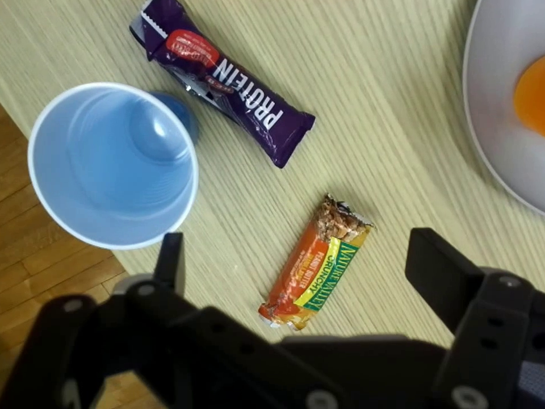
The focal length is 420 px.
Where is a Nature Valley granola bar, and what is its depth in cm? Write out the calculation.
Position in the image: (317, 267)
Edge pixels: (277, 325), (350, 210)
Span in the image = sqrt((350 - 277)**2 + (325 - 210)**2) = 136 px
True span ~ 11.7 cm
Distance = focal length * true span / span in the image = 420 * 11.7 / 136 = 36.1 cm
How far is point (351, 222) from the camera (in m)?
0.32
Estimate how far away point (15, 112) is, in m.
0.34
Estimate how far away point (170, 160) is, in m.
0.33
